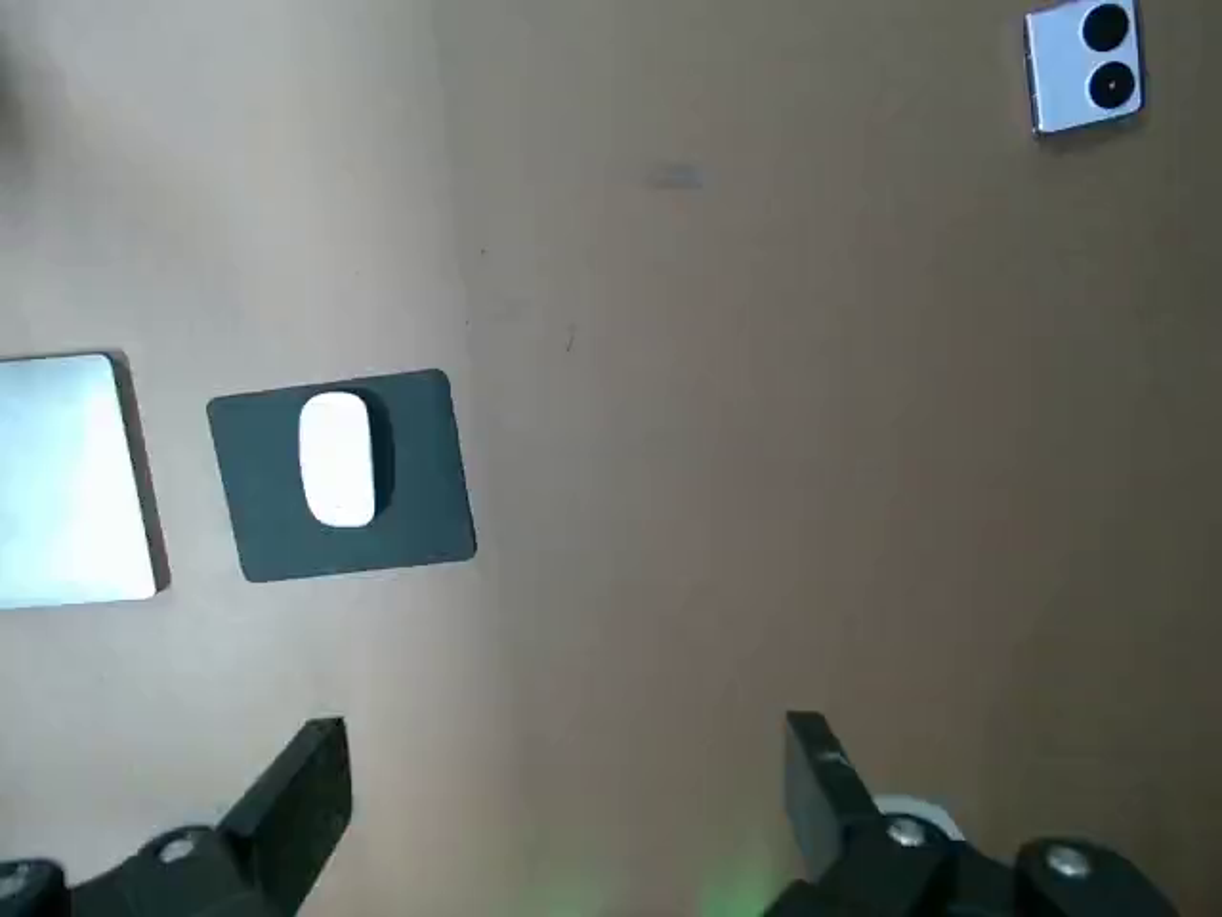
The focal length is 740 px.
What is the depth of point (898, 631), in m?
0.631
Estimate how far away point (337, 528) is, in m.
0.631
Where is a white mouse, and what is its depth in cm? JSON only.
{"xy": [333, 434], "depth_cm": 59.8}
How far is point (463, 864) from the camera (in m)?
0.687
